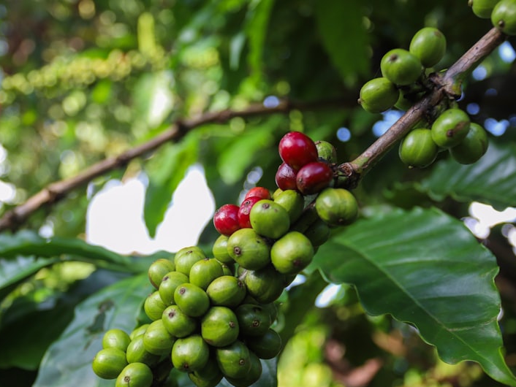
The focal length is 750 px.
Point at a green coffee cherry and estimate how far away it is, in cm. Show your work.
Location: (337, 207)
Edges: (316, 198), (358, 215)
Apparent span = √((358 - 316)² + (215 - 198)²) = 45 px
Physical span ≈ 1.3 cm
Depth = focal length × physical span / apparent span = 750 × 1.3 / 45 = 21.7 cm
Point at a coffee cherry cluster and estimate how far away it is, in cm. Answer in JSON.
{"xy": [232, 281], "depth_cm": 23.0}
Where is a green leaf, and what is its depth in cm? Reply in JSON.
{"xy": [425, 281], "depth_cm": 29.4}
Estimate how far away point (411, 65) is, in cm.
22.8
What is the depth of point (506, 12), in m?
0.234
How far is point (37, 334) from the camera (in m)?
0.368
